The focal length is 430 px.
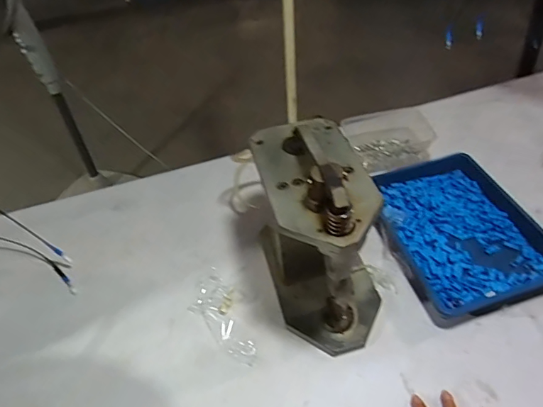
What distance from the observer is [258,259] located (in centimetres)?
74.1

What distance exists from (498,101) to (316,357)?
80.0cm

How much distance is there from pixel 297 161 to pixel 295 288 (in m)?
0.223

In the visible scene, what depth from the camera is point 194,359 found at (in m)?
0.632

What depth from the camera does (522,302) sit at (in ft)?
2.093

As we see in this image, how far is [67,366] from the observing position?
64.2 centimetres

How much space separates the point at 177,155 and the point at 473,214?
1.767 m

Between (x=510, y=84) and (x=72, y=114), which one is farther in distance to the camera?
(x=72, y=114)

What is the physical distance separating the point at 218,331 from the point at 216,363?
0.168 ft

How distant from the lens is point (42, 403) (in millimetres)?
606

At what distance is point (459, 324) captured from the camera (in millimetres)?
627

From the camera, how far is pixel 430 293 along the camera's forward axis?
2.152ft

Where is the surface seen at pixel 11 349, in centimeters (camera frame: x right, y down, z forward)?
(-39.2, 22.0, 67.5)

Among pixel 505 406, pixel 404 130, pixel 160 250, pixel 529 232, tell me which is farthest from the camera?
pixel 404 130

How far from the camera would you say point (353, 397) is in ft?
1.881

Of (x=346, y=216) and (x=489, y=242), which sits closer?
(x=346, y=216)

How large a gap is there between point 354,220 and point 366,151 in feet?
1.430

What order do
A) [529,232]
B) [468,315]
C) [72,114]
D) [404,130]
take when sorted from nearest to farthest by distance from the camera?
1. [468,315]
2. [529,232]
3. [404,130]
4. [72,114]

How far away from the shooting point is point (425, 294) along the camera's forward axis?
26.02 inches

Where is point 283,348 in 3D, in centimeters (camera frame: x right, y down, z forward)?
(1.8, 21.1, 62.8)

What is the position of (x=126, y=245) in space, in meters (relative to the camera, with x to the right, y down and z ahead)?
(-0.270, 0.079, 0.825)

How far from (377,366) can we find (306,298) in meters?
0.143

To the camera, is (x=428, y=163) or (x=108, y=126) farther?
(x=108, y=126)
